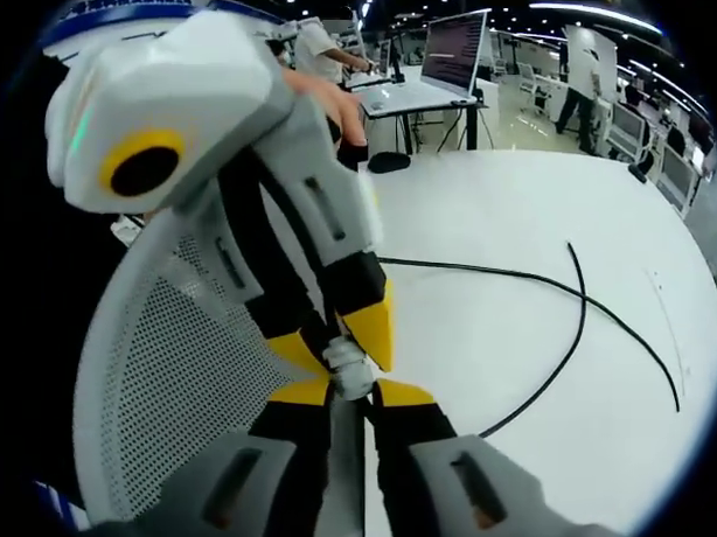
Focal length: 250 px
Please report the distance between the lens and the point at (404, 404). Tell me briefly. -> 8.3 centimeters, roughly.
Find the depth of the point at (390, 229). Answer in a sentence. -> I'd estimate 40.1 centimeters.
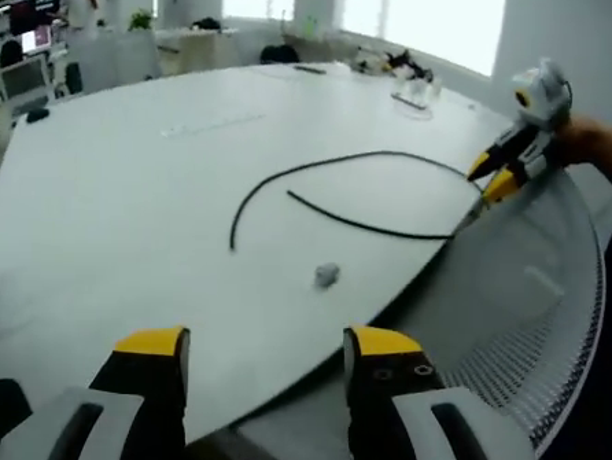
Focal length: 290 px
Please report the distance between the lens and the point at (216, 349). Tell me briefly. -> 27.8 centimeters, roughly.
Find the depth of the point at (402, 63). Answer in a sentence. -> I'd estimate 159.4 centimeters.
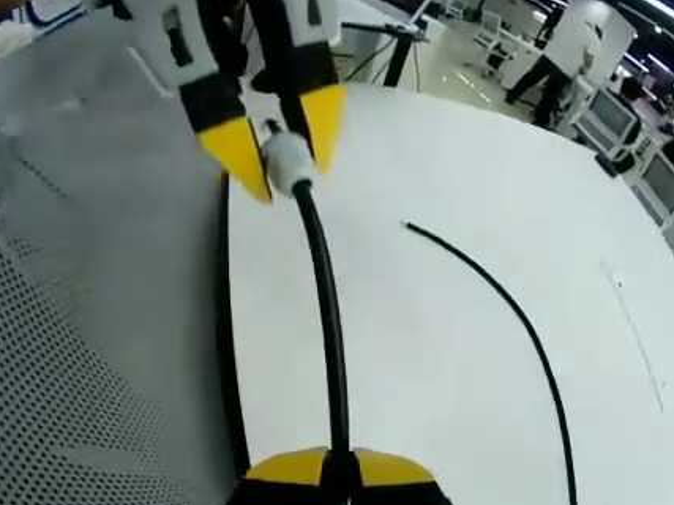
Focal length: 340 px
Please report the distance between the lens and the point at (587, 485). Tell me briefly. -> 20.6 centimeters, roughly.
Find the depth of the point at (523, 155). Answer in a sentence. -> I'd estimate 59.4 centimeters.
